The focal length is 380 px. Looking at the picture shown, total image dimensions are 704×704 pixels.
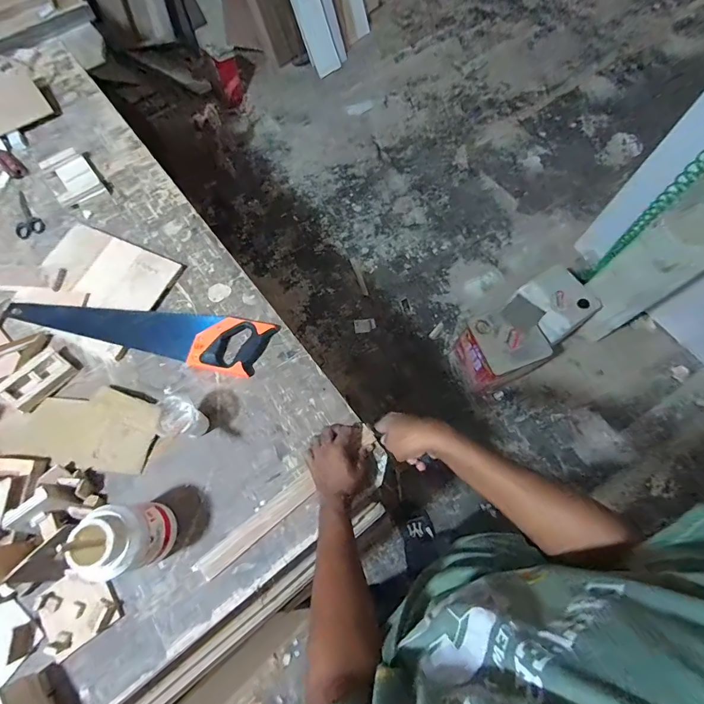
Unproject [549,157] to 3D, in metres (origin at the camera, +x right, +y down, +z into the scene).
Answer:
(1.089, -1.076, 2.094)

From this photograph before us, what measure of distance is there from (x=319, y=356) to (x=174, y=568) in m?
1.07

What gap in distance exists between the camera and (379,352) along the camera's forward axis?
1.66 m

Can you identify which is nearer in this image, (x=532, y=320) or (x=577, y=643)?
(x=577, y=643)

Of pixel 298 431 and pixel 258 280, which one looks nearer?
pixel 298 431

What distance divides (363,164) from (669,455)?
1936 mm

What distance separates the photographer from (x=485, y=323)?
1.41 metres

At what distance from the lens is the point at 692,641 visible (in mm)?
222

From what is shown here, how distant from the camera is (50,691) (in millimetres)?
582

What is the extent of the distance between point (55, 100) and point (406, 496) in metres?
1.64

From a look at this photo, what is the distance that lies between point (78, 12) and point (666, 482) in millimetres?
2553

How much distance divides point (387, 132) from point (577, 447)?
6.157ft

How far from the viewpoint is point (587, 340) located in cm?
153.8

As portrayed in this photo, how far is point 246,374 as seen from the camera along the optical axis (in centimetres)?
74.0

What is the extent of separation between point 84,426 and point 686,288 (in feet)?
6.08

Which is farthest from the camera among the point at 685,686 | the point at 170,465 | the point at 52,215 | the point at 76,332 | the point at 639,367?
the point at 639,367

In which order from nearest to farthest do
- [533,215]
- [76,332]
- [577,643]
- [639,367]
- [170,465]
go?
[577,643], [170,465], [76,332], [639,367], [533,215]

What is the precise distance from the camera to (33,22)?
1.13 m

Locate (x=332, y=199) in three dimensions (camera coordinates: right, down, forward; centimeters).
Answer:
(-10.3, -79.0, 197.0)

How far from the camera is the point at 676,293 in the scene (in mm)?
1406

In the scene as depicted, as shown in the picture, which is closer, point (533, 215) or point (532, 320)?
point (532, 320)

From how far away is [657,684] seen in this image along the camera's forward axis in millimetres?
209

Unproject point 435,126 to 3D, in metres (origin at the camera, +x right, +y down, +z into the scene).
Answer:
(0.482, -1.293, 2.179)
